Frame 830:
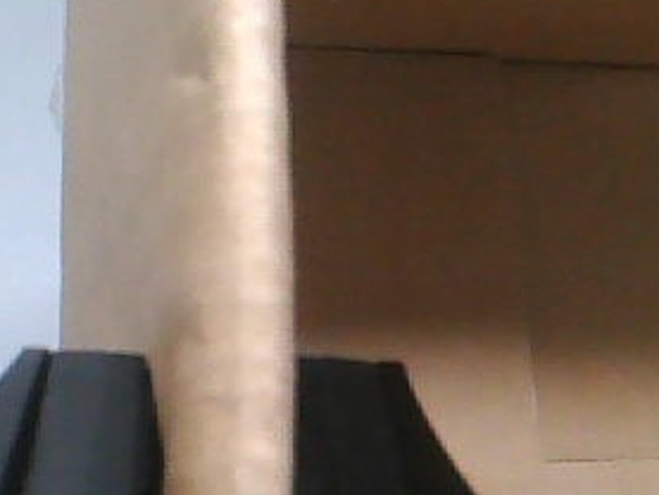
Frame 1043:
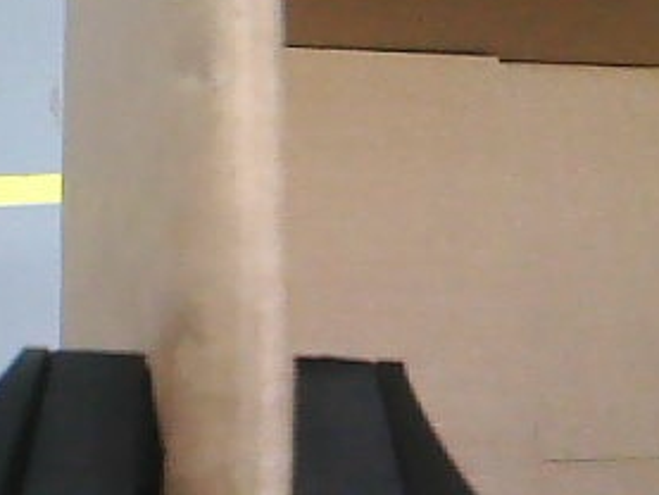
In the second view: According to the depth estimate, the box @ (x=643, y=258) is 14.7 inches from the camera.
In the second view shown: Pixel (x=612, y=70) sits 15.7 inches from the camera.
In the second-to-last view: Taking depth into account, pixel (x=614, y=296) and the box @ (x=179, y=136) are 10.9 inches apart.
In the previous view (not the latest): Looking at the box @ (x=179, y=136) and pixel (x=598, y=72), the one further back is pixel (x=598, y=72).
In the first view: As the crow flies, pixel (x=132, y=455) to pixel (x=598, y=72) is 12.6 inches.
